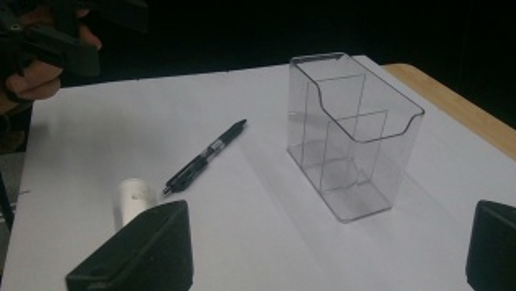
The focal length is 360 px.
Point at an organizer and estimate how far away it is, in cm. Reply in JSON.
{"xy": [353, 118], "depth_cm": 30.3}
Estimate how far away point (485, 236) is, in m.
0.089
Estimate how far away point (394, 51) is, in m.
1.362
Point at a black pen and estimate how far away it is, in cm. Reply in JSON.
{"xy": [183, 179], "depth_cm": 33.9}
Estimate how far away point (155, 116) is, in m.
0.432
